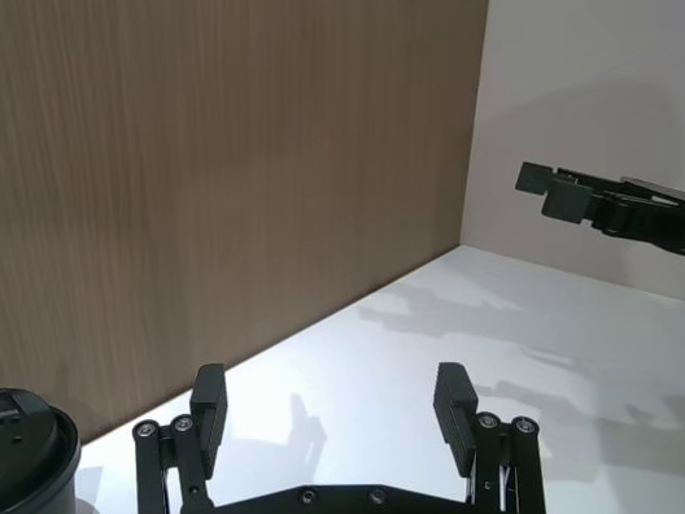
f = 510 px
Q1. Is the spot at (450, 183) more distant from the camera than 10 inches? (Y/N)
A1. Y.

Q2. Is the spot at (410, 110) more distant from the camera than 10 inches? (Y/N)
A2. Y.

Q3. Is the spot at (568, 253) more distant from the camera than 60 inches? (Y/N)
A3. N.

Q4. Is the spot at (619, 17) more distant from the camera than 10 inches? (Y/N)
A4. Y.

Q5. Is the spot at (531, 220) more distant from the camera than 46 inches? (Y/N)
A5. N.

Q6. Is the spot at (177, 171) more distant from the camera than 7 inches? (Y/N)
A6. Y.

